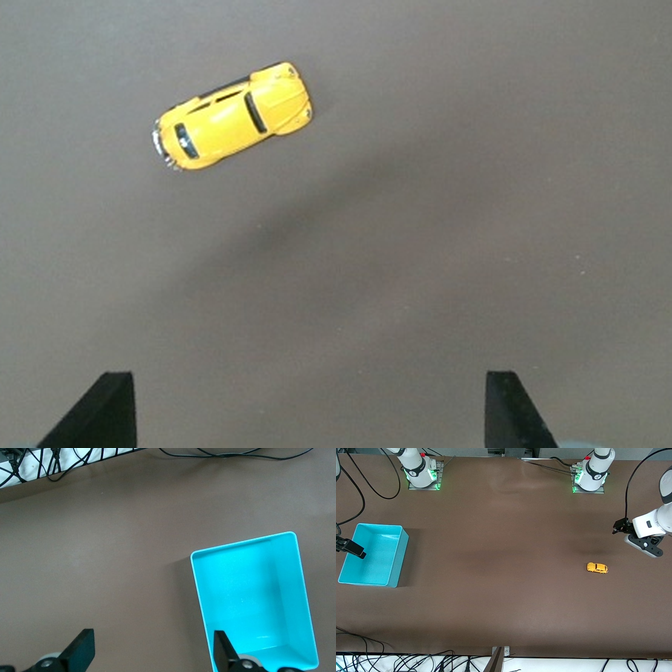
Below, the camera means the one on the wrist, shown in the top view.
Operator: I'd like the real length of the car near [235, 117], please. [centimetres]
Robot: 11.3 cm.
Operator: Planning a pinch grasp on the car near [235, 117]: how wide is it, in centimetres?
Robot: 4.4 cm.
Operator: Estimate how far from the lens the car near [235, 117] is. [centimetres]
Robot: 39.1 cm.
